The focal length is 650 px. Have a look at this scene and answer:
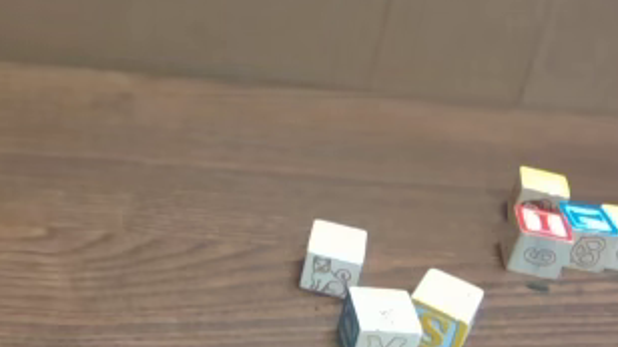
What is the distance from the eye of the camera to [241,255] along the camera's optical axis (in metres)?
0.389

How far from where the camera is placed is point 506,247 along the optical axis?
1.435 ft

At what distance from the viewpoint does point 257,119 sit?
0.550 metres

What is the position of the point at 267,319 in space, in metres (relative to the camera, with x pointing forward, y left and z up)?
(0.348, 0.023, -0.077)

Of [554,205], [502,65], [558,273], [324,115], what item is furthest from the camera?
[502,65]

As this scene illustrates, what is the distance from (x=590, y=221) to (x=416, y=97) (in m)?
0.243

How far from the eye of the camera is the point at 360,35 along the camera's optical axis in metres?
0.607

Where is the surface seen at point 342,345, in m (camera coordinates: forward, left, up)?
(0.342, -0.015, -0.088)

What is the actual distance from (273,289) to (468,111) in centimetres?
33.2

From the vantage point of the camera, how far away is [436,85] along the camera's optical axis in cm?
64.2

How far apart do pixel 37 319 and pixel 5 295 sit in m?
0.025

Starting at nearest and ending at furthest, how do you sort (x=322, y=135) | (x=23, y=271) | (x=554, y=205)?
(x=23, y=271) < (x=554, y=205) < (x=322, y=135)

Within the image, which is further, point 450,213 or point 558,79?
point 558,79

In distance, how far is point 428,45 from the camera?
621 mm

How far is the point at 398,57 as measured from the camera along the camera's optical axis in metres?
0.623

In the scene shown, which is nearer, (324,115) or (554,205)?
(554,205)

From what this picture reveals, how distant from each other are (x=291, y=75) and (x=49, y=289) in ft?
1.135

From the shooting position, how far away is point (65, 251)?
361mm

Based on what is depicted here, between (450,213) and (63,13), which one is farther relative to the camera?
(63,13)

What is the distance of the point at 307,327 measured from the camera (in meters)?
0.349

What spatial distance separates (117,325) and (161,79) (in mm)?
316

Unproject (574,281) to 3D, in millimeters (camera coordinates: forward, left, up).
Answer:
(432, -158, -66)
